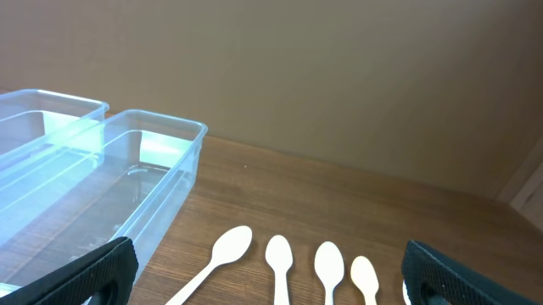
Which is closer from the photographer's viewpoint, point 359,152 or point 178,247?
point 178,247

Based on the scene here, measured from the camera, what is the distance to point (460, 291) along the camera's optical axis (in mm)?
67

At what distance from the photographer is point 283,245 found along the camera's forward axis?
35.8cm

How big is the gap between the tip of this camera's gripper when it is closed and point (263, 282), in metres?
0.24

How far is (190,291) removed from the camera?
27.8 centimetres

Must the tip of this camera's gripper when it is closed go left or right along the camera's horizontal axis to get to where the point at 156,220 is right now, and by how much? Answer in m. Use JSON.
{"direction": "left", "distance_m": 0.118}

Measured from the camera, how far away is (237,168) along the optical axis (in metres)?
0.53

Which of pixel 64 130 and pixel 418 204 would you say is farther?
pixel 418 204

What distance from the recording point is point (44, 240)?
11.65 inches

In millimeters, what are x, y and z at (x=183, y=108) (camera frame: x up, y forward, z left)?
(99, 624, 193)

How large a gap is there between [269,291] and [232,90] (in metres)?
0.42

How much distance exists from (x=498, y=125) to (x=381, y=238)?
0.39 metres

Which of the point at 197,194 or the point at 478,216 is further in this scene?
the point at 478,216

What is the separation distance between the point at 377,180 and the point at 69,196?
562mm

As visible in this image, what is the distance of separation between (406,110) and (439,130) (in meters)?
0.09

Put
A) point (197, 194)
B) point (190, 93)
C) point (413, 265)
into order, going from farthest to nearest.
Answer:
point (190, 93)
point (197, 194)
point (413, 265)

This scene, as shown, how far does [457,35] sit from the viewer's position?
506 millimetres

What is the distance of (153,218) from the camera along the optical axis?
276mm

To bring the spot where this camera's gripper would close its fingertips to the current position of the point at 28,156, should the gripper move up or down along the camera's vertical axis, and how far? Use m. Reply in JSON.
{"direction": "up", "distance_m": 0.030}

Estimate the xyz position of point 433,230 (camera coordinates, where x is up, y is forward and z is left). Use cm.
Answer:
(-13.7, 47.5, -28.7)

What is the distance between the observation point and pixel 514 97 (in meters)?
0.54

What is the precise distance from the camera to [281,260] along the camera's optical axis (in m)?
0.34

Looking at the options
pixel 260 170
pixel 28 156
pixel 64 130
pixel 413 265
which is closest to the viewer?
pixel 413 265

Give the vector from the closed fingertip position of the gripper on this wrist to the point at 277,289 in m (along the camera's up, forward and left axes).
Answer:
(-0.116, 0.205, -0.009)

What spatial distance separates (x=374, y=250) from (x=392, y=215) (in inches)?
4.76

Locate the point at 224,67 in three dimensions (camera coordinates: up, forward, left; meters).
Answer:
(0.176, 0.575, 0.093)

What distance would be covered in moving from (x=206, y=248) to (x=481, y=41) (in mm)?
596
